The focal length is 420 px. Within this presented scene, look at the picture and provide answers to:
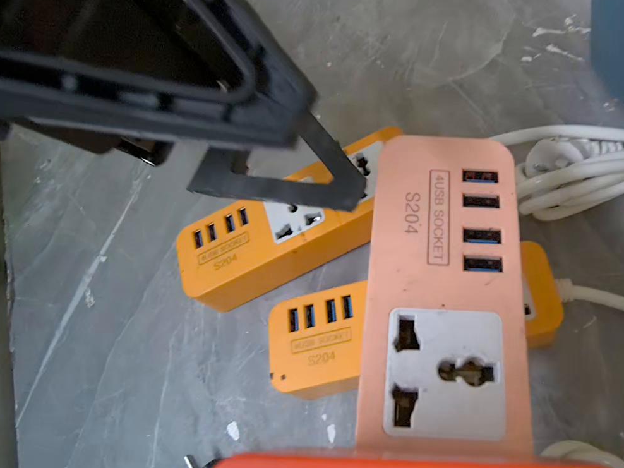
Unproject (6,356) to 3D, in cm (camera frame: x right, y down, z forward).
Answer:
(-20.5, 8.1, 35.0)

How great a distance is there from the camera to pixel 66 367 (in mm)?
326

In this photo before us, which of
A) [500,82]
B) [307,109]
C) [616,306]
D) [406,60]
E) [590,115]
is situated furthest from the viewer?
[406,60]

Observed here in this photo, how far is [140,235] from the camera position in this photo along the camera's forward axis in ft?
1.158

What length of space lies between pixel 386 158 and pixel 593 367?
17.8 cm

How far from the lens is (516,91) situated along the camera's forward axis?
0.953ft

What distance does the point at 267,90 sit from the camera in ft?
0.326

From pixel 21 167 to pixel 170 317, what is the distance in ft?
0.699

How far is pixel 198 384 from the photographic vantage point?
0.285 meters

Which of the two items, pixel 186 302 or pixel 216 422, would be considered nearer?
pixel 216 422

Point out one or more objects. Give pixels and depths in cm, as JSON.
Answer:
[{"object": "orange plug", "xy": [325, 345], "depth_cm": 23.0}, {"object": "pink strip", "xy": [441, 263], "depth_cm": 10.6}]

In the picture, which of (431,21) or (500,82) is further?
(431,21)

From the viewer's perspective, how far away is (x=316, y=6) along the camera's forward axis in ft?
1.295

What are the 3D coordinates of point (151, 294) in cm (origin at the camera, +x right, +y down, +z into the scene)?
(-10.5, 4.0, 32.6)

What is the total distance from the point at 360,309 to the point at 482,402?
0.450ft

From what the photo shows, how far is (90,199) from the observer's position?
1.270 feet

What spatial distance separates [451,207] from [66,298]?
1.059 feet

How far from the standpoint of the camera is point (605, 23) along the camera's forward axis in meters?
0.210
